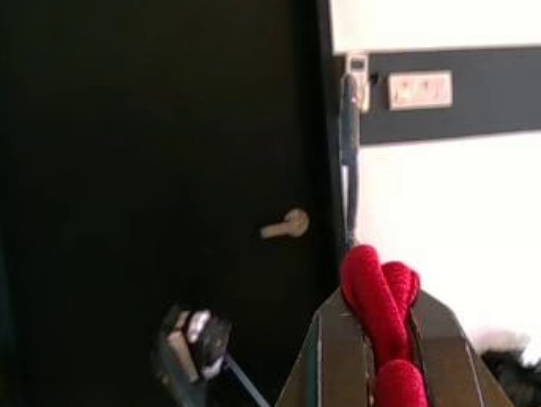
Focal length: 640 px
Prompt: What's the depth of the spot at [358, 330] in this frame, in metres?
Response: ~0.087 metres.

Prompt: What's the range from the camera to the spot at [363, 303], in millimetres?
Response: ~89 millimetres.

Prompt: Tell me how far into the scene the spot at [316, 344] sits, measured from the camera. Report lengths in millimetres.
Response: ~85 millimetres.

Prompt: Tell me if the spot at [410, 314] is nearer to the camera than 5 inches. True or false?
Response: True.

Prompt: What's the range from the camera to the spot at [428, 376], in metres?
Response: ~0.077 metres.

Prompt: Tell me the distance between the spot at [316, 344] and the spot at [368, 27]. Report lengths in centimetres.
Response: ~140.2 centimetres.

